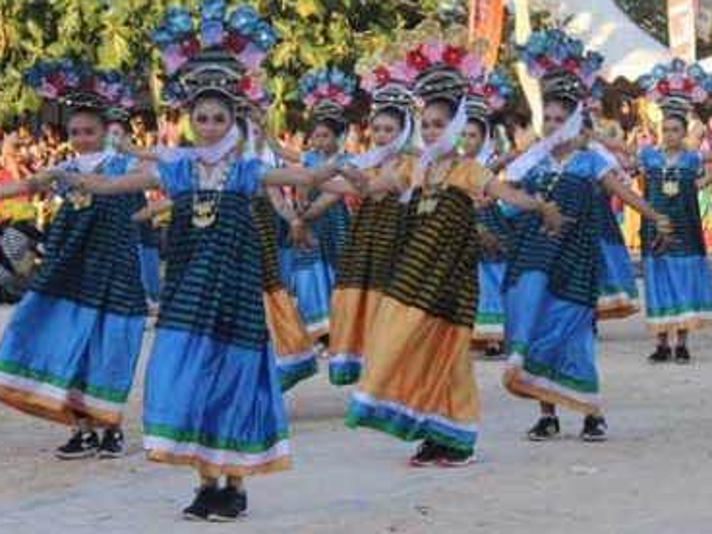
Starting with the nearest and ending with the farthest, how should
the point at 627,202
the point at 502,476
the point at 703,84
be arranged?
the point at 502,476 < the point at 627,202 < the point at 703,84

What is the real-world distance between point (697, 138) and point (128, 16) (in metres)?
11.5

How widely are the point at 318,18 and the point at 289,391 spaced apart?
14750 millimetres

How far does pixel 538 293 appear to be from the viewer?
11890 mm

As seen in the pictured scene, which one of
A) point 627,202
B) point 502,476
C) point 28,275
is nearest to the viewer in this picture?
point 502,476

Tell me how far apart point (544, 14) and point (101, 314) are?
73.8 feet

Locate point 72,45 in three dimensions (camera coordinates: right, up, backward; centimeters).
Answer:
(-358, 280, -2897)

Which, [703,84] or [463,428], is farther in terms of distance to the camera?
[703,84]

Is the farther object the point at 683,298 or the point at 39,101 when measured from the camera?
the point at 39,101

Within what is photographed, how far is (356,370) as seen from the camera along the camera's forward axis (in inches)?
518

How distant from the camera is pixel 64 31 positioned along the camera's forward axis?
29.0 meters

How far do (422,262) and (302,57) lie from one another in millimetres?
17981

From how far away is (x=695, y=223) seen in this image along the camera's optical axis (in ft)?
56.8

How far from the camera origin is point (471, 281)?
10775mm

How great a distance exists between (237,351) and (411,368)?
1515 millimetres

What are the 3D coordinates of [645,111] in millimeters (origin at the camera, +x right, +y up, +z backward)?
(3568, 1924, -28670)

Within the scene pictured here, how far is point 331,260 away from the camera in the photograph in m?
16.4

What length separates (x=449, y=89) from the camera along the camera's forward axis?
423 inches

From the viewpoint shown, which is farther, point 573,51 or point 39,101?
point 39,101

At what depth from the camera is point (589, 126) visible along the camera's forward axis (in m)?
13.4

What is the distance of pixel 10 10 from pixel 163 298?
20610mm

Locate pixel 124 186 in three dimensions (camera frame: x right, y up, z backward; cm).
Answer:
(-96, 33, -959)

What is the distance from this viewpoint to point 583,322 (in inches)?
468
